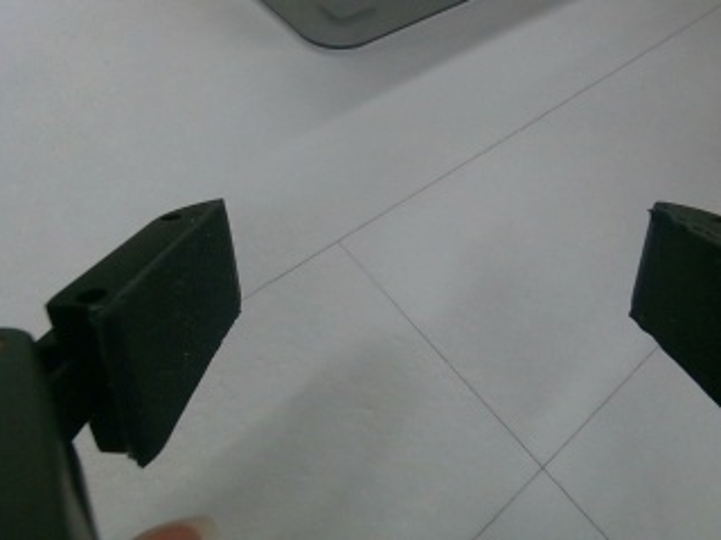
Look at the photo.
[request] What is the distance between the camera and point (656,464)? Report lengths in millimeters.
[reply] Approximately 126 millimeters
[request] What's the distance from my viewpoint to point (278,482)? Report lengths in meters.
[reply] Approximately 0.125 meters
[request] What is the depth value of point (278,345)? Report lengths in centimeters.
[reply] Approximately 14.5 centimeters
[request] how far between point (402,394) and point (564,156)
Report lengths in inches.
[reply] Approximately 4.6 inches
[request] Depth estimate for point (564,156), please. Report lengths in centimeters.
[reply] Approximately 18.6 centimeters
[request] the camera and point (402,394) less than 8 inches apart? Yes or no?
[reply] Yes
